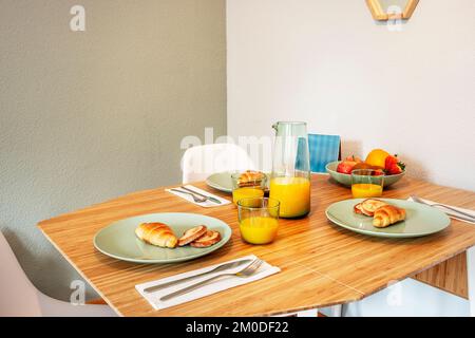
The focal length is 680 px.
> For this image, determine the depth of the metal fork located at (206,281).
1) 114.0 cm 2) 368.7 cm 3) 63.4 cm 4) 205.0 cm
1)
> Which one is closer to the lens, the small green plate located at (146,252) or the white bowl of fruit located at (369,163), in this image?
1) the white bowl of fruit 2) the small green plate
2)
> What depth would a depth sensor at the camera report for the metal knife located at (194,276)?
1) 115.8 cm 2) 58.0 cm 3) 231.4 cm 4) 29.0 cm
1)
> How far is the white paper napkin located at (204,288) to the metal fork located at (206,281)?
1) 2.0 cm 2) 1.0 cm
1)
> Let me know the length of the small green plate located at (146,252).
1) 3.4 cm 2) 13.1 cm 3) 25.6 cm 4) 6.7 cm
3)
